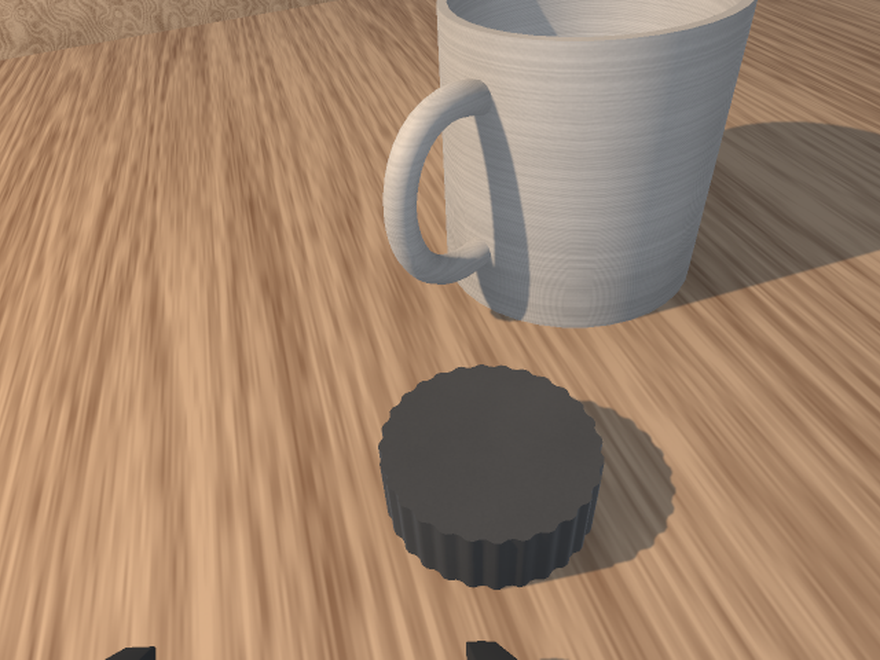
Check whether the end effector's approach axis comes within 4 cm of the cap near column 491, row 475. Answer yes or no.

No

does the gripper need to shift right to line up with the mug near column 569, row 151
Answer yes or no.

Yes

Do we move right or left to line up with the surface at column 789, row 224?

right

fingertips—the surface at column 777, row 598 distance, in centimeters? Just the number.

11

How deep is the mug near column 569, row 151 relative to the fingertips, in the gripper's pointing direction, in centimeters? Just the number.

5

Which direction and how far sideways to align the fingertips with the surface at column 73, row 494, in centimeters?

left by 8

